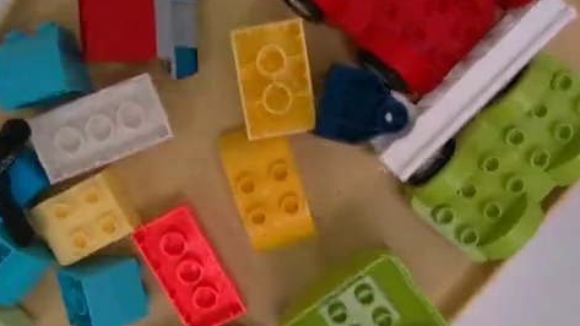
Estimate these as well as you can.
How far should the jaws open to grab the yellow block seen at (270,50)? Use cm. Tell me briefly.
Somewhere near 3.2 centimeters.
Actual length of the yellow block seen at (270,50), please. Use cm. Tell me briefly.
Probably 4.8 centimeters.
